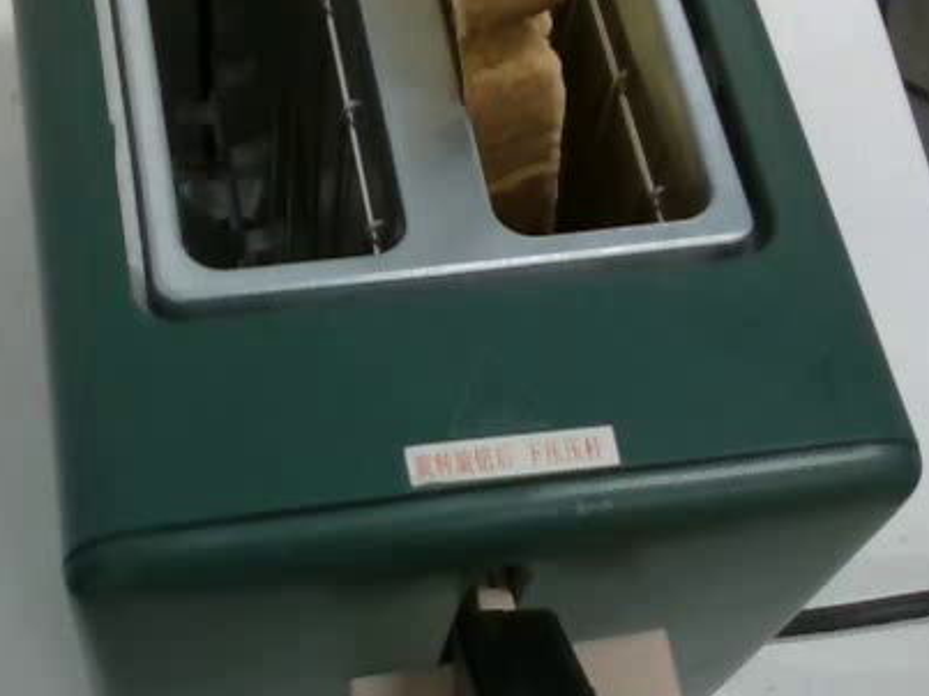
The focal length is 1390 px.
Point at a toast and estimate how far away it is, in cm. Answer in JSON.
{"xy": [512, 93], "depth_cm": 22.5}
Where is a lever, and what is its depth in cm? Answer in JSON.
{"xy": [496, 598], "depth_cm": 20.3}
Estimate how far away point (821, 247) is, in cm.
21.2
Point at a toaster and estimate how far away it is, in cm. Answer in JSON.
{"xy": [466, 415], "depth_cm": 19.8}
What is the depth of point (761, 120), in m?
0.222
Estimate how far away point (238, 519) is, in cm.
19.2
